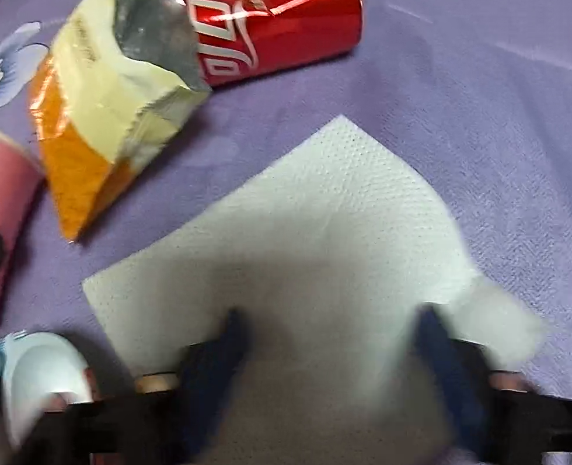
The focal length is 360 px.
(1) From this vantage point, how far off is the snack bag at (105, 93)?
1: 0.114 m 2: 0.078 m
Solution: 1
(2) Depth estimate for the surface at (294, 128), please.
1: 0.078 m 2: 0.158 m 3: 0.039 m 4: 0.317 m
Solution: 2
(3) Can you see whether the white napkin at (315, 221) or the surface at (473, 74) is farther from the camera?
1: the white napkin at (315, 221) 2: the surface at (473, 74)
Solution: 2
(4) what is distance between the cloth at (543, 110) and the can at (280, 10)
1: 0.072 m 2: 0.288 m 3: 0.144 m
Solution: 3
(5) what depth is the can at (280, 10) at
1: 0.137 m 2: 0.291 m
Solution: 1
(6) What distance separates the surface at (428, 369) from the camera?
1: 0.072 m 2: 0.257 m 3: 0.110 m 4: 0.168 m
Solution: 3
